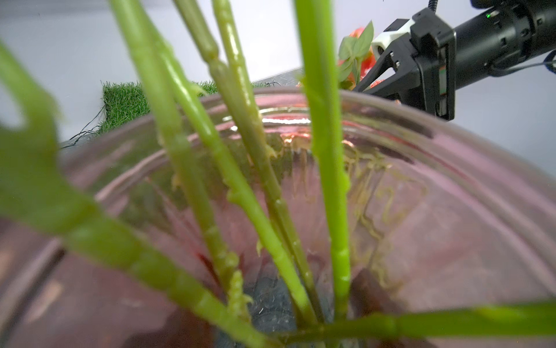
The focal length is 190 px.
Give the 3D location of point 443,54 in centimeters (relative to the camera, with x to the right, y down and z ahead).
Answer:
(14.6, -9.6, 17.1)

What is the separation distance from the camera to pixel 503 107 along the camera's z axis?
456mm

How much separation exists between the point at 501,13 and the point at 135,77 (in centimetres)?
54.8

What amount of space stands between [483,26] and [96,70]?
0.556 m

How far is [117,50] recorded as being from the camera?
0.370 metres

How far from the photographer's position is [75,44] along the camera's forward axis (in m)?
0.330

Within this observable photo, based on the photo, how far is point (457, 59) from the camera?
0.579 feet

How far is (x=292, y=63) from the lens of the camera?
26.09 inches

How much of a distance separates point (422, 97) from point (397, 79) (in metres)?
0.034

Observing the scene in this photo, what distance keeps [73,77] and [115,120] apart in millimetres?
94

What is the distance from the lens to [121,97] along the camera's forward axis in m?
0.384

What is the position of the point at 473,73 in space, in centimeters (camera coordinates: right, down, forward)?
(18.5, -8.7, 18.3)

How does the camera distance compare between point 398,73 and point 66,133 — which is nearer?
point 398,73

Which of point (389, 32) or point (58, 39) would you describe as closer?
point (389, 32)

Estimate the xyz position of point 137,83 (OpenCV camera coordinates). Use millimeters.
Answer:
(-297, -173, 408)

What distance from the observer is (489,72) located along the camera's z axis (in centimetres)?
18.2

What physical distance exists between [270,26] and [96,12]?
15.29 inches

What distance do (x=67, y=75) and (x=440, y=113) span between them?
22.26 inches

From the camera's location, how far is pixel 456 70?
18.1cm

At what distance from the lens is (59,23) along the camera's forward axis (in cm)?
30.9
